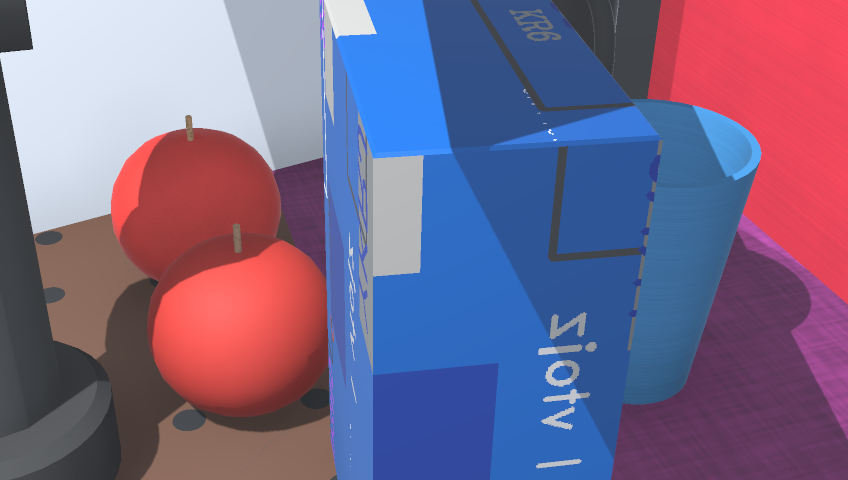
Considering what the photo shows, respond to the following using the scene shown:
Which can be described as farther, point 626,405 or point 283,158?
point 283,158

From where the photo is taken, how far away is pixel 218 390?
0.372 m

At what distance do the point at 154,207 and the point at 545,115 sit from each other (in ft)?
0.768

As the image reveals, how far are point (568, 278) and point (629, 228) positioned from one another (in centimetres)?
1.7

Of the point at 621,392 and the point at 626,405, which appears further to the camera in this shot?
the point at 626,405

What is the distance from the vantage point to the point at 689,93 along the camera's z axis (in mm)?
997

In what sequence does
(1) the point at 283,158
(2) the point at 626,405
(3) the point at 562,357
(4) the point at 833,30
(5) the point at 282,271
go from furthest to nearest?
1. (4) the point at 833,30
2. (1) the point at 283,158
3. (2) the point at 626,405
4. (5) the point at 282,271
5. (3) the point at 562,357

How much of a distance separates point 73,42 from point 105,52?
1.5 cm

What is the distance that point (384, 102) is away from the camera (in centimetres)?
23.9

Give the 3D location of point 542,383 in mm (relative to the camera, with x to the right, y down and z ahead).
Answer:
(27, 33, 258)

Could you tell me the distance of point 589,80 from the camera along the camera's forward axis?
25.2 centimetres

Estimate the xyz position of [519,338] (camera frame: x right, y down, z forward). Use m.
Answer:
(0.021, 0.022, 0.250)

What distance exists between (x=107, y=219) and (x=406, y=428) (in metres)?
0.298

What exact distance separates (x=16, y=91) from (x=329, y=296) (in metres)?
0.201

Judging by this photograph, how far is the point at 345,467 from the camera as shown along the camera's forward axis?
0.339m

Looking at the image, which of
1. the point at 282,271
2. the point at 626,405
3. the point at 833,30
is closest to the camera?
the point at 282,271

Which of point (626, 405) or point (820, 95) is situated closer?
point (626, 405)

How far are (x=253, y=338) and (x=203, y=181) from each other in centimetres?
9.1

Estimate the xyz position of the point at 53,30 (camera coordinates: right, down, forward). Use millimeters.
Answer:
(-154, -87, 465)

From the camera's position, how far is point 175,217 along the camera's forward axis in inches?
16.90

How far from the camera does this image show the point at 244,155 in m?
0.448

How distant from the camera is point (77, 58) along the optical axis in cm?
47.6

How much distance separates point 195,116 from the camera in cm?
52.0
